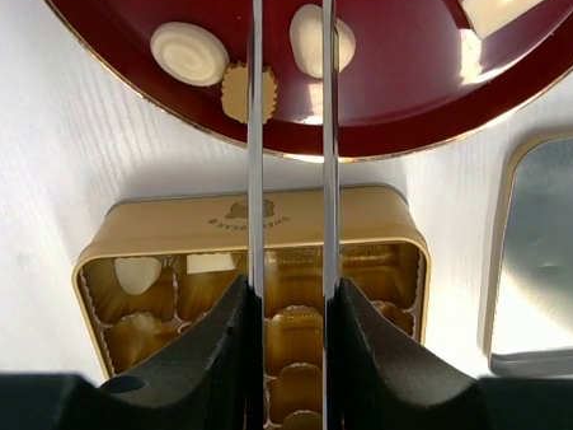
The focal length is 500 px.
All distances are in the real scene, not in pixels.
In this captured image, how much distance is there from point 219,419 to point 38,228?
10.71 inches

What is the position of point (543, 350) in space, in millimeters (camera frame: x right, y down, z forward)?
(187, 99, 352)

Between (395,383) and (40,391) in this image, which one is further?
(395,383)

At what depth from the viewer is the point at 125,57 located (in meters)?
0.24

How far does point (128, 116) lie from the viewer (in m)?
0.27

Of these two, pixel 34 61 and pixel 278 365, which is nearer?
pixel 34 61

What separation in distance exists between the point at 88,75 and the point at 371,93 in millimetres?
146

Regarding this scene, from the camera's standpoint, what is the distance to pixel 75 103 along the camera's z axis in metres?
0.27

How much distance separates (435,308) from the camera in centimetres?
33.3

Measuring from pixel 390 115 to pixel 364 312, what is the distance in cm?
17.5

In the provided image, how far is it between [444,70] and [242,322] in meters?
0.20

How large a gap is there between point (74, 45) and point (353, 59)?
13.9cm

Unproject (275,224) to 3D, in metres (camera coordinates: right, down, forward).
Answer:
(-0.006, 0.005, 0.258)

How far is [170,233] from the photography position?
0.26 meters

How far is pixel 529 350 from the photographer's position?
35.2 centimetres

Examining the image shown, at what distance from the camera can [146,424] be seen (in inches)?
1.77

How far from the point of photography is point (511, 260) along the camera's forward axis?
0.31 meters

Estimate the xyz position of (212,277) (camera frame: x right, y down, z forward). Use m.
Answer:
(-0.041, 0.035, 0.279)

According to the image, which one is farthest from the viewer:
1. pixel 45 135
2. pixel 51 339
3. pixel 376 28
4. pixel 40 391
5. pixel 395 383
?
pixel 51 339

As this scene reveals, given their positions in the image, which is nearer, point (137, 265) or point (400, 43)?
point (400, 43)

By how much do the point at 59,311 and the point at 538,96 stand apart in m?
0.31

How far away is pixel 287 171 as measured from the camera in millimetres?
285

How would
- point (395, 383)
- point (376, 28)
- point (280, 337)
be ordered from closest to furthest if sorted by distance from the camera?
point (395, 383), point (376, 28), point (280, 337)
